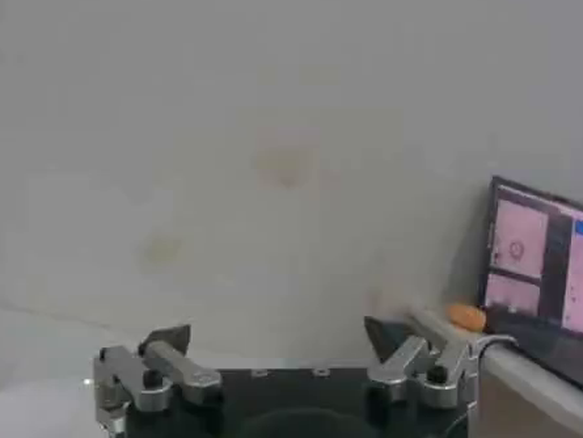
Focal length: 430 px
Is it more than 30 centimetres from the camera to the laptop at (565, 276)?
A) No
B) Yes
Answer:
B
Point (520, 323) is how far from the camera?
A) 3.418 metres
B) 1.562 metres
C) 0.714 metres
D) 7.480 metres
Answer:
C
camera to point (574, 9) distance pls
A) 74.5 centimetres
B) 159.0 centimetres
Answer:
A
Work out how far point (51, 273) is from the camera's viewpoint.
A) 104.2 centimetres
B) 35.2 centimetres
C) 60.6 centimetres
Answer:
C
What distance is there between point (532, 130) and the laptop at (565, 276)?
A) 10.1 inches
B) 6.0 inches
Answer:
A
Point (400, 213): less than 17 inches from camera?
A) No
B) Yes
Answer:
A
